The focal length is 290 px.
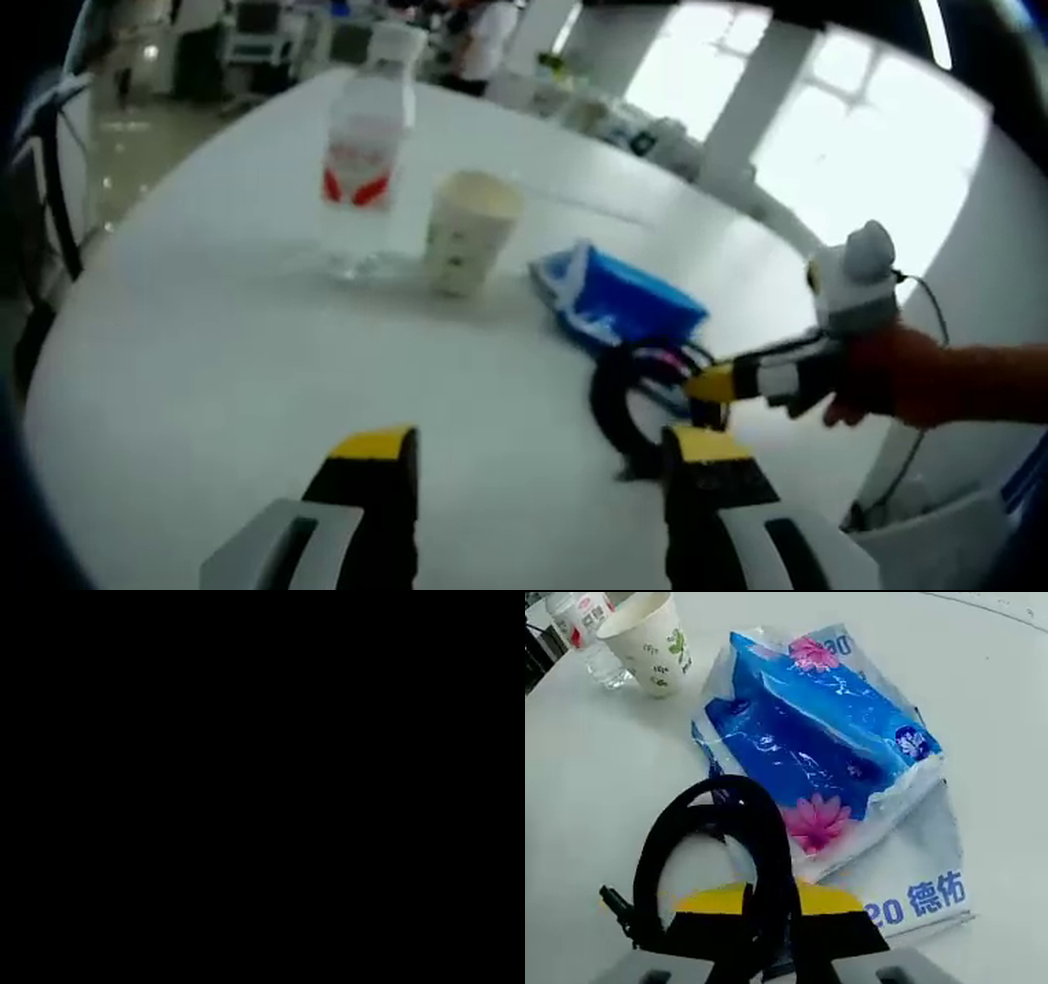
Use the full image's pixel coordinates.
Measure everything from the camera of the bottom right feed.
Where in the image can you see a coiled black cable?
(699,829)

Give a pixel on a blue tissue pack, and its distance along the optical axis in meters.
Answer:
[820,730], 0.124 meters

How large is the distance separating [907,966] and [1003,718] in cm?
18.7

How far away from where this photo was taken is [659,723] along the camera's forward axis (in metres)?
0.217

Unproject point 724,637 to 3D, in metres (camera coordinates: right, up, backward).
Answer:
(-0.062, 0.153, -0.263)

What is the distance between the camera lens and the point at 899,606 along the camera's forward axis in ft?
0.810

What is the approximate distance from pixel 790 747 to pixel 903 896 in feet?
0.300

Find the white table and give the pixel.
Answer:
(1039,751)

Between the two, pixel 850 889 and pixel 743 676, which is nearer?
pixel 850 889

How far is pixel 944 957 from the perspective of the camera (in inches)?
4.27

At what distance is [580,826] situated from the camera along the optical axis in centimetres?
18.1

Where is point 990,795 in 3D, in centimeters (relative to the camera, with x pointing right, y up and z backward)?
(12.1, -0.8, -14.1)

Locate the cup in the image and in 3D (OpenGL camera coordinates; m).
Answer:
(646, 640), at (-0.103, 0.108, -0.177)

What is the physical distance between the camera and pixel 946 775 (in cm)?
15.4

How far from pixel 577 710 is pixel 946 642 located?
0.391 meters

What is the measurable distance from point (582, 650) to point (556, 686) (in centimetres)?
18.4

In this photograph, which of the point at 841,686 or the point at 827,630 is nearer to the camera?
the point at 841,686

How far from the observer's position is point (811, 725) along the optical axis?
12.7cm

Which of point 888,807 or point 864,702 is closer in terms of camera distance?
point 888,807

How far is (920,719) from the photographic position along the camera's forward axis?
0.506 ft

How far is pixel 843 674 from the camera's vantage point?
168mm
